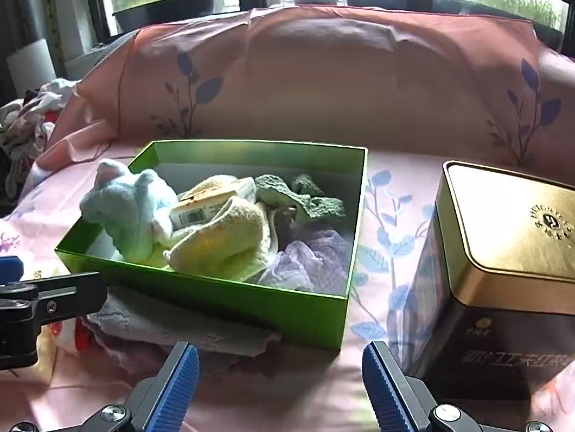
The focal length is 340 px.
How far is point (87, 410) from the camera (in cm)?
22.9
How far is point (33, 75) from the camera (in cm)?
77.8
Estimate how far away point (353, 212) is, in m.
0.34
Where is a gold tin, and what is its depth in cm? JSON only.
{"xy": [523, 272], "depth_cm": 12.3}
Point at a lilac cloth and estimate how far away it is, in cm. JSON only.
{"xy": [315, 260], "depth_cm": 26.3}
